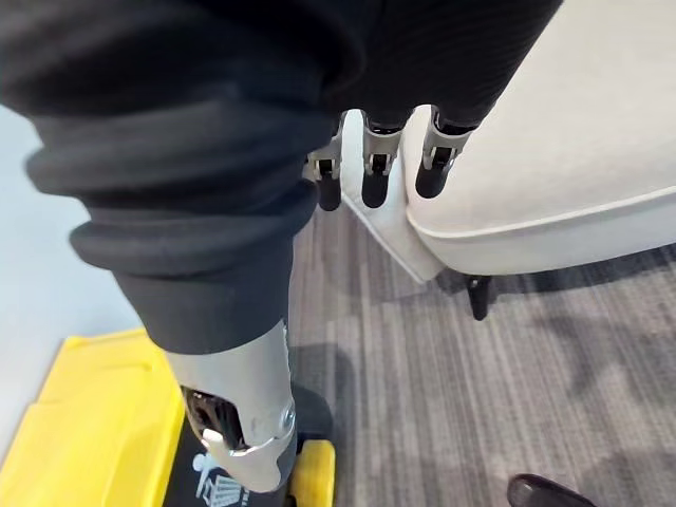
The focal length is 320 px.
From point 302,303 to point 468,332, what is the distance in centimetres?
42.2

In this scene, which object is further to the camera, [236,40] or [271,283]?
[271,283]

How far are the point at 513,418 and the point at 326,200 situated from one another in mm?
543

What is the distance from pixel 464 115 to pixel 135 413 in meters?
0.39

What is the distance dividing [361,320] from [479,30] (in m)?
0.72

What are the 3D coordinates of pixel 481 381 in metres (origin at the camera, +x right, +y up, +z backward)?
(0.269, -0.207, -0.569)

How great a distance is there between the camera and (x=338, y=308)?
799mm

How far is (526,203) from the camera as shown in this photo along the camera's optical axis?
32.9cm

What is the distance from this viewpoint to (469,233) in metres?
0.39

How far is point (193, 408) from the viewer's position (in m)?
0.07

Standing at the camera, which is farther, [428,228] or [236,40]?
[428,228]

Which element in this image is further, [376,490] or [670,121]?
[376,490]

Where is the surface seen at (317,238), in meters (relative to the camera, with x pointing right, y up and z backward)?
(-0.037, 0.081, -0.963)

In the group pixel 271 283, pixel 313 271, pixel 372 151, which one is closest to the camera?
pixel 271 283

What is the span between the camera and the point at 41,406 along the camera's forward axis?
44.6 centimetres

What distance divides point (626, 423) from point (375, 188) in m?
0.55

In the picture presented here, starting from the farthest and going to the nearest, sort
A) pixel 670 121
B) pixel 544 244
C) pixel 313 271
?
pixel 313 271
pixel 544 244
pixel 670 121

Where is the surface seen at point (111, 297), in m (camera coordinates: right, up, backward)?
(-0.444, -0.066, -0.653)

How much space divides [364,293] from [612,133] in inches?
22.19

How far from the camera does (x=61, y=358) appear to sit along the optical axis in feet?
1.58

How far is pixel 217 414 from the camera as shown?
0.07 meters

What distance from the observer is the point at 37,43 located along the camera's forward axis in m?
0.04

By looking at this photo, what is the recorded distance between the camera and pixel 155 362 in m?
0.36
